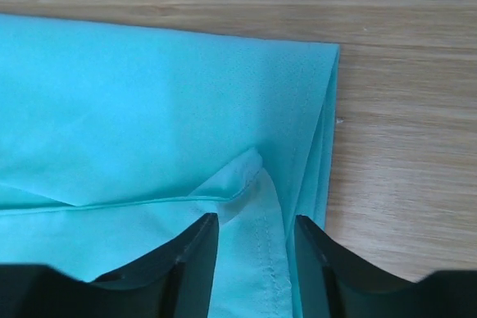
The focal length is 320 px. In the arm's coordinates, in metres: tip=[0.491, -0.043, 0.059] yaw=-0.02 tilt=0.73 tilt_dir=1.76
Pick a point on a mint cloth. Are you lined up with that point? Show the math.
Mint cloth: pixel (136, 130)
Going straight down, the gripper lands at: (263, 209)
Error right in the image ~ -0.079 m
Error up in the image ~ 0.041 m
Image right, in the arm's axes = (cos(yaw), sin(yaw)) = (cos(-0.02), sin(-0.02)) = (1.000, -0.020)
Image up, in the arm's axes = (-sin(yaw), cos(yaw)) = (0.020, 1.000)
Move = error right * image right + error up * image up = -0.079 * (1.000, -0.020) + 0.041 * (0.020, 1.000) = (-0.078, 0.043) m
Goal = tip + move = (0.491, -0.043) + (-0.078, 0.043) = (0.413, 0.000) m
Length of the move = sqrt((-0.078)**2 + 0.043**2) = 0.089 m
Lined up (within 0.02 m)? 0.089 >= 0.02, so no
